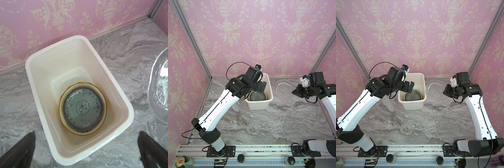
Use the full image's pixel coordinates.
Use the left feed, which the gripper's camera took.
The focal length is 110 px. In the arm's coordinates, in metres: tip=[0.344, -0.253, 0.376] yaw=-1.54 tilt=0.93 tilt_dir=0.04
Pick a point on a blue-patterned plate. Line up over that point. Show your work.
Blue-patterned plate: pixel (82, 108)
Going straight down, the gripper lands at: (86, 134)
Offset right in the picture ~ -0.017 m
Offset up in the picture ~ 0.084 m
Picture right, in the arm's axes = (cos(yaw), sin(yaw)) = (cos(-1.54), sin(-1.54)) = (0.031, -1.000)
Picture up, in the arm's axes = (-sin(yaw), cos(yaw)) = (1.000, 0.031)
Move = offset right * picture right + offset up * picture up = -0.017 * (0.031, -1.000) + 0.084 * (1.000, 0.031) = (0.083, 0.020) m
Goal = tip + move = (0.344, -0.253) + (0.083, 0.020) = (0.427, -0.233) m
Length of the move = sqrt(0.083**2 + 0.020**2) = 0.085 m
Lined up before the move (within 0.02 m)? 0.085 >= 0.02, so no
